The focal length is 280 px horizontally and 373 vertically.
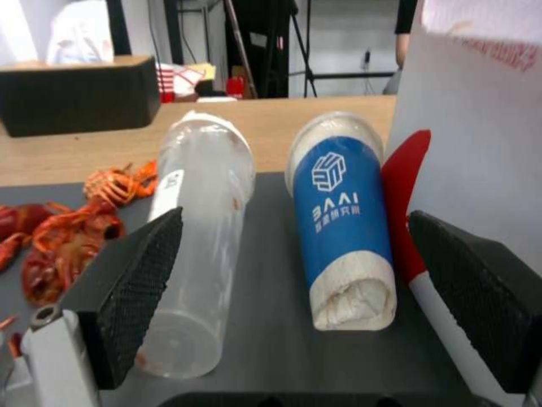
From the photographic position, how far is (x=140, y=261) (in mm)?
85

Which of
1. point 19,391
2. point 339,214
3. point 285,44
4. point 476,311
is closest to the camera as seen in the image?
point 19,391

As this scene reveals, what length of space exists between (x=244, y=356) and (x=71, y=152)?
382mm

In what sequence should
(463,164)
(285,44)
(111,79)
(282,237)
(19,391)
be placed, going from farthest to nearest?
(285,44) > (111,79) > (282,237) > (463,164) > (19,391)

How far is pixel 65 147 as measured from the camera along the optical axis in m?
0.419

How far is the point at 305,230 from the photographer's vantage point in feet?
0.687

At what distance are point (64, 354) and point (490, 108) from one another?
0.572ft

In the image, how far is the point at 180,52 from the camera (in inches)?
44.84

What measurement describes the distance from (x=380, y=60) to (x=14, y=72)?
2485mm

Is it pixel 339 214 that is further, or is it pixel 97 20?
pixel 97 20

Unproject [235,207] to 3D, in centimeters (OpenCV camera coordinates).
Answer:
(-2.9, 0.3, 21.3)

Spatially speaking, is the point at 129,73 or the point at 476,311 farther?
the point at 129,73

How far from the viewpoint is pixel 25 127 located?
436mm

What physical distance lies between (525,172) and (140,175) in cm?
33.1

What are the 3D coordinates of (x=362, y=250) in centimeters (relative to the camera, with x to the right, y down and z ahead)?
(5.6, 2.2, 16.9)

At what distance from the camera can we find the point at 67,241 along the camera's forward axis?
23.3 centimetres

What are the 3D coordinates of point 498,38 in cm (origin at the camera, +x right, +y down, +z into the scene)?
(10.1, -5.5, 12.2)

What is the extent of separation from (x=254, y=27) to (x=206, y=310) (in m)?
2.329

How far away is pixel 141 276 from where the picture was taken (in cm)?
8.7

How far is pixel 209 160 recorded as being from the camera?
0.216 metres

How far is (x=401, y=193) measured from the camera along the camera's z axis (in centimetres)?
20.3

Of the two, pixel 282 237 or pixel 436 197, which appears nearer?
pixel 436 197

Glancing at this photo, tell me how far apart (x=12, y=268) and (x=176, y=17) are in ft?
3.429
